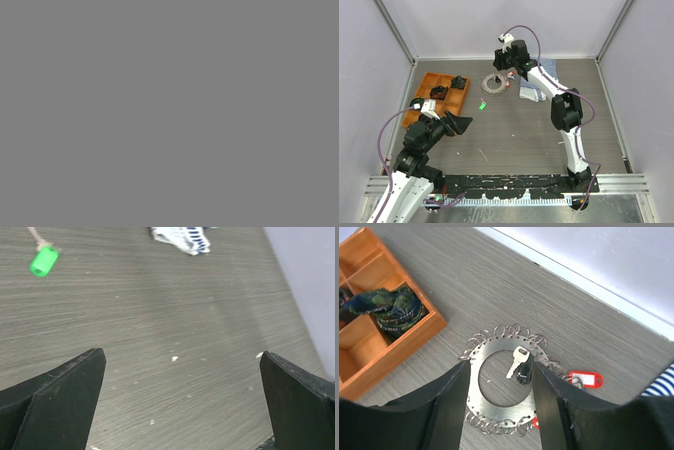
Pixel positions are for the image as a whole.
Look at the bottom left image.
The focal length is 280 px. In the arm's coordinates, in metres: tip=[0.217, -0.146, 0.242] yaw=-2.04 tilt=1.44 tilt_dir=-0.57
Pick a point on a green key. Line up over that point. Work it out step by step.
Green key: at (43, 260)
Spot straight below the gripper: (52, 419)
Error right in the picture ≈ -0.059 m
Error up in the picture ≈ 0.192 m
Picture right, in the arm's axes = (cos(yaw), sin(yaw)) = (cos(-2.04), sin(-2.04)) = (-0.452, -0.892)
Picture up, in the arm's axes = (-sin(yaw), cos(yaw)) = (0.892, -0.452)
Move = error right · picture right + error up · picture up = -0.059 · (-0.452, -0.892) + 0.192 · (0.892, -0.452) = (0.198, -0.034) m
Goal = tip + move = (0.217, -0.146) + (0.198, -0.034) = (0.415, -0.180) m
Distance to move = √(0.198² + (-0.034)²) = 0.201 m
Already lined up (within 0.02 m)? 0.201 ≥ 0.02, so no
